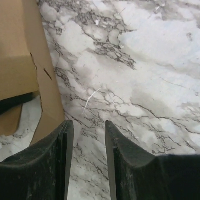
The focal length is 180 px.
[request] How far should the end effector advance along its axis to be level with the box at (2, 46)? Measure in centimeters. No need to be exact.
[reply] 6 cm.
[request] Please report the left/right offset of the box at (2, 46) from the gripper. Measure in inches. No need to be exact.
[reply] Left 3 in.
